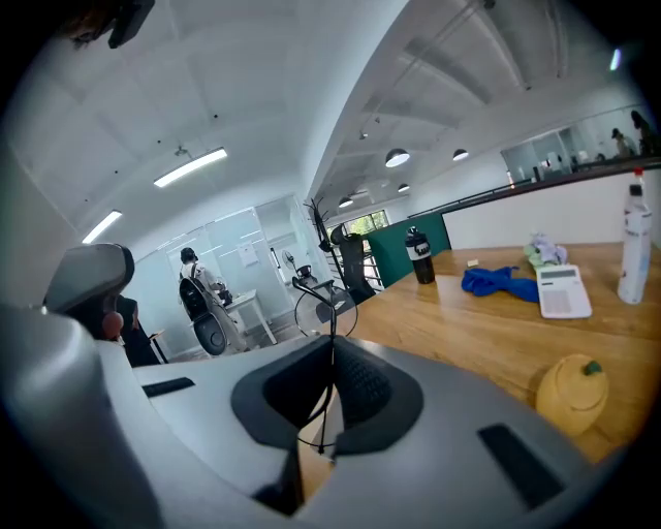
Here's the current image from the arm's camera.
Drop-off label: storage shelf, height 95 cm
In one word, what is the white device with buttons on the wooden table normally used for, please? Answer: Calculating
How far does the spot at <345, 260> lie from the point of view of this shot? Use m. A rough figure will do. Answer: 1.6
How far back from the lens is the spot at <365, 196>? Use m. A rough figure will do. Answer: 5.2
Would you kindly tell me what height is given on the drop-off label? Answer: 95 cm
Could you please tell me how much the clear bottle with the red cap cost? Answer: Can't tell from the photo.
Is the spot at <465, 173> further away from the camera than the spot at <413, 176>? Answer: No
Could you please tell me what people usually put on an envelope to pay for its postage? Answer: A stamp
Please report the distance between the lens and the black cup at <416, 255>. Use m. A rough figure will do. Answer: 0.5
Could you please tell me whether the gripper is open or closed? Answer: It looks open.
